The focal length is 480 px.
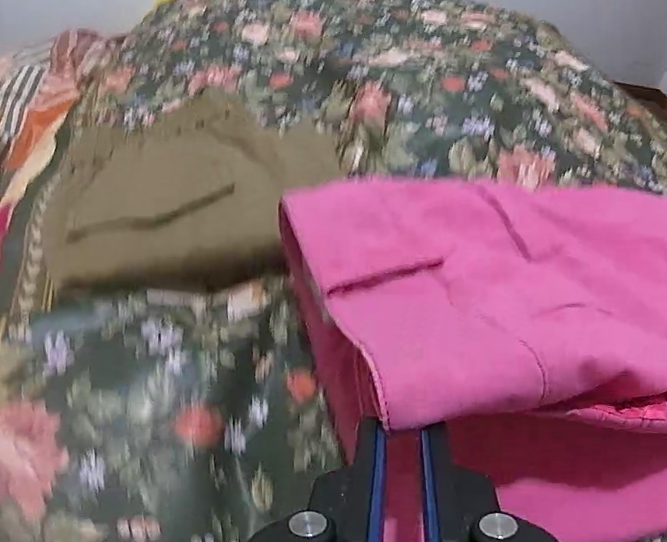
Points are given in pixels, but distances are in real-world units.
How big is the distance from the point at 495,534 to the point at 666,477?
0.376 feet

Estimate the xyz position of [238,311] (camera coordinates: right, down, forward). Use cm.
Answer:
(-5.5, 2.2, 27.1)

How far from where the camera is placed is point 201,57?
1.759ft

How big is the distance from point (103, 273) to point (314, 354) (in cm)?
13.4

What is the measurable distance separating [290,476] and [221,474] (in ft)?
0.104

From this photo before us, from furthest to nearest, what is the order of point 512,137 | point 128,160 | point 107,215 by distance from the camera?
point 512,137, point 128,160, point 107,215

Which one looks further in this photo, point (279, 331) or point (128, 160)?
point (128, 160)

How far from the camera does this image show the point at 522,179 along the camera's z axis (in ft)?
1.241

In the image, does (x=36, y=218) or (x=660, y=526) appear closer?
(x=660, y=526)

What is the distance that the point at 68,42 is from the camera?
30.21 inches

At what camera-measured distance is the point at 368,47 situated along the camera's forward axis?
1.759 feet

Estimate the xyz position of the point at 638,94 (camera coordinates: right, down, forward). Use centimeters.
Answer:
(151.5, -95.6, 197.2)

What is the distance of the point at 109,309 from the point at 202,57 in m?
0.404

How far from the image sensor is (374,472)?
0.084m

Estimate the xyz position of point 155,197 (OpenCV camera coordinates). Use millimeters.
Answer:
(-117, -49, 296)

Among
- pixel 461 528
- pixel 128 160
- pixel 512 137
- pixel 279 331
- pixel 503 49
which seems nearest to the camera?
pixel 461 528

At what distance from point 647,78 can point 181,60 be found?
235.9 cm

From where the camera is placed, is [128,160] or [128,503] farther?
[128,160]

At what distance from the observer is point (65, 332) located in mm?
231

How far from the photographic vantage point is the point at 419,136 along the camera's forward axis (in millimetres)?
386

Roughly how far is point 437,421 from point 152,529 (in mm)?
142

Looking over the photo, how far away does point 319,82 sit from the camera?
0.487 m

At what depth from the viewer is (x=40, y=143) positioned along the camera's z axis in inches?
20.80
